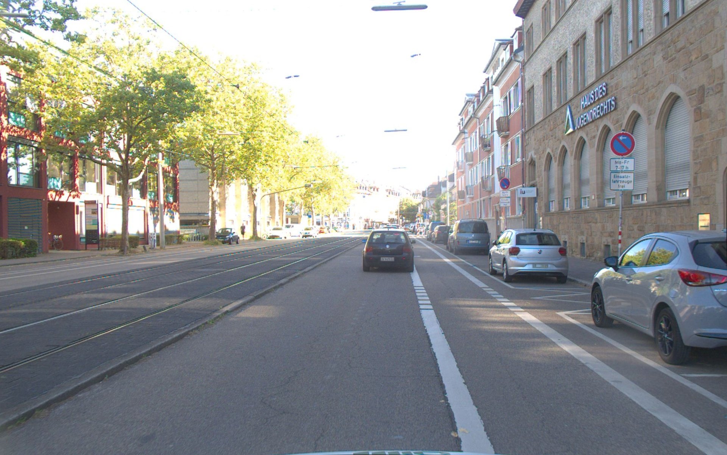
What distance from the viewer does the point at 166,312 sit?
996cm

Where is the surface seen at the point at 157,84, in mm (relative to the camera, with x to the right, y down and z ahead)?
(-11741, -7355, 33879)

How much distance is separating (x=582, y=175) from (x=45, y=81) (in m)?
28.8

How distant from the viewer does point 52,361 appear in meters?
6.45

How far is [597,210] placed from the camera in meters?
23.3

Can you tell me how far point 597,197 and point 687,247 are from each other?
665 inches

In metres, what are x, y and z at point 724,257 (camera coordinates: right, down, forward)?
(3.92, 0.36, 6.76)

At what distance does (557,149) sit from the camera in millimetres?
28786

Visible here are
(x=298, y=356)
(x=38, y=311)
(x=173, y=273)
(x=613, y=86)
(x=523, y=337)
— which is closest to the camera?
(x=298, y=356)

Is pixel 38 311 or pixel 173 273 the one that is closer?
pixel 38 311

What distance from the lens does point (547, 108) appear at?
3110 centimetres

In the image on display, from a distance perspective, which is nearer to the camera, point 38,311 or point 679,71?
point 38,311

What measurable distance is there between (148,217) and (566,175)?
1431 inches

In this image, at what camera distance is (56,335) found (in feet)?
26.1

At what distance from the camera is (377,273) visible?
19.4 m

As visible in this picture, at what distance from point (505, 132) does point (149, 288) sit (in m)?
31.0

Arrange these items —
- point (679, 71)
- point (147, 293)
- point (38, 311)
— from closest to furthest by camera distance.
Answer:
point (38, 311), point (147, 293), point (679, 71)

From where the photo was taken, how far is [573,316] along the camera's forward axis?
34.6 ft

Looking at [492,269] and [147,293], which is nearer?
[147,293]

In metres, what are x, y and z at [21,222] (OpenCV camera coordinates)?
(-19.47, -0.10, 34.15)

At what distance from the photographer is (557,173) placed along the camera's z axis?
29.0 metres

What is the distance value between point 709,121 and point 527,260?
17.9ft

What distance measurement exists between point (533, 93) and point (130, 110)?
71.0ft
